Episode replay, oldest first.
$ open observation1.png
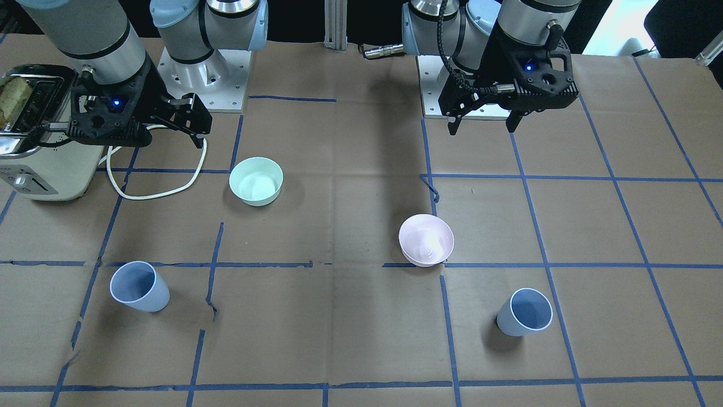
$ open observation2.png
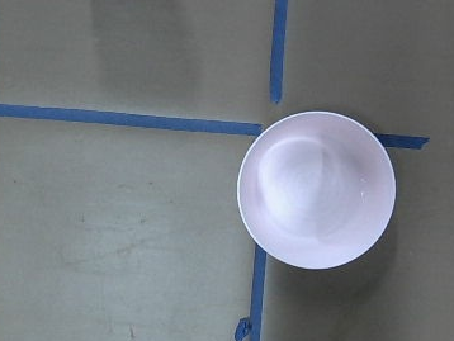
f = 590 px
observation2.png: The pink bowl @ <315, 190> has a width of 12 cm.
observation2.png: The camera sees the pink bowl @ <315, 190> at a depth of 48 cm.
